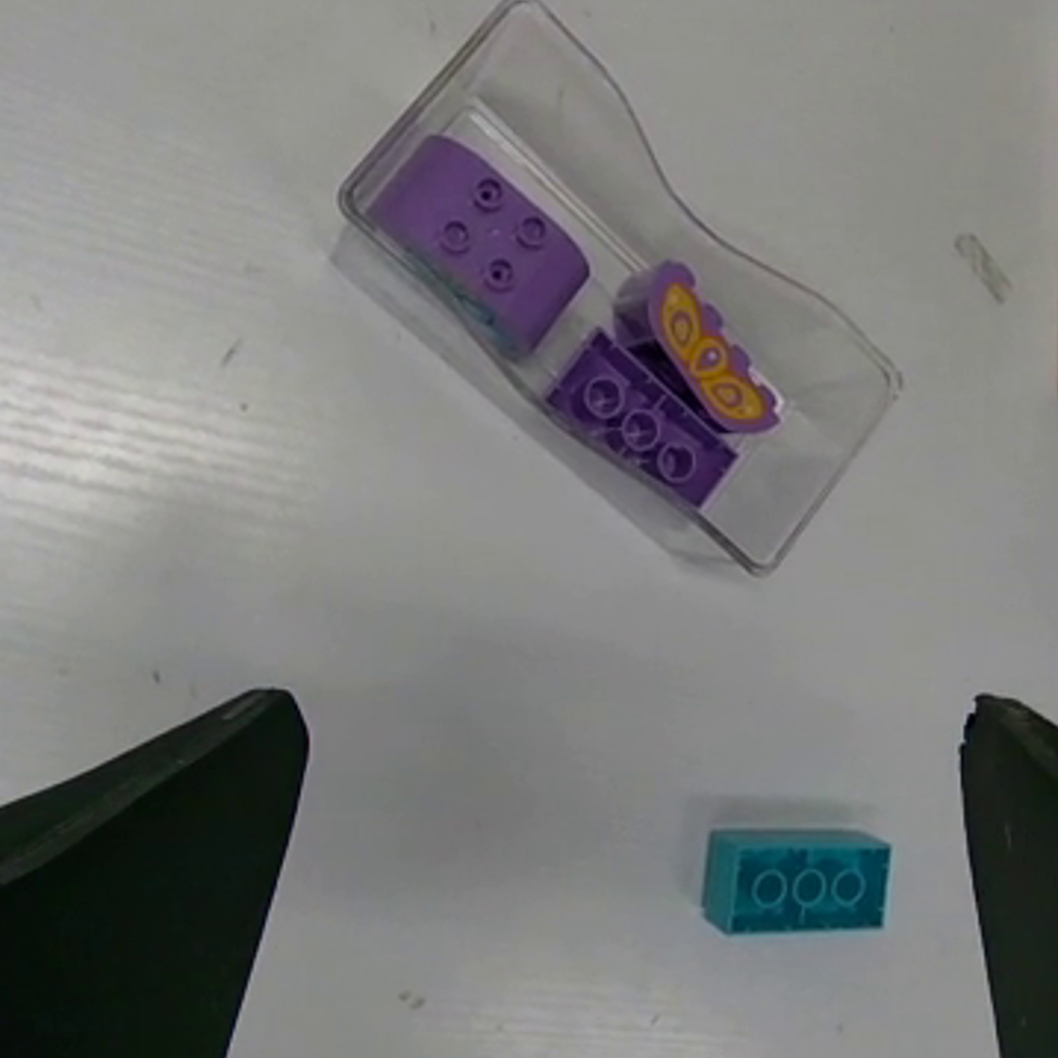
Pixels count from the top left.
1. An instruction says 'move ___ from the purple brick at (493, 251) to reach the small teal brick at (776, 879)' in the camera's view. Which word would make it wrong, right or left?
left
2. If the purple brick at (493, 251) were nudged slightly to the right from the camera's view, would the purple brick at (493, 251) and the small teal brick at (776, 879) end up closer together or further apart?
closer together
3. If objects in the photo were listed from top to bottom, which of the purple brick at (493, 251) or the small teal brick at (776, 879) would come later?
the small teal brick
